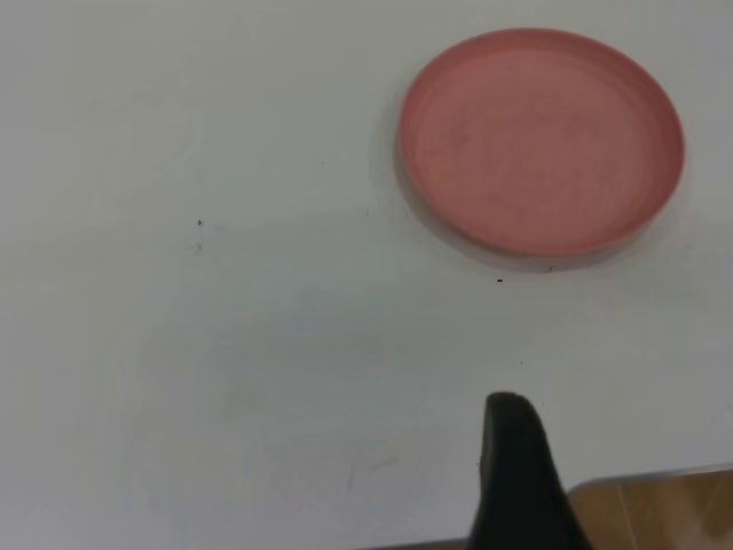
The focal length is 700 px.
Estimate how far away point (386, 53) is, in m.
0.566
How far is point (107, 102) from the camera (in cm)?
54.8
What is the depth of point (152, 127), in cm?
53.7
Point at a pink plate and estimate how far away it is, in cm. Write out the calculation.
Position in the image: (543, 143)
Edge pixels: (400, 142), (683, 142)
Size in pixels = 683 - 400 = 283 px
Actual size ≈ 20.2 cm
Depth = focal length · actual size / size in pixels = 700 · 20.2 / 283 = 50.0 cm
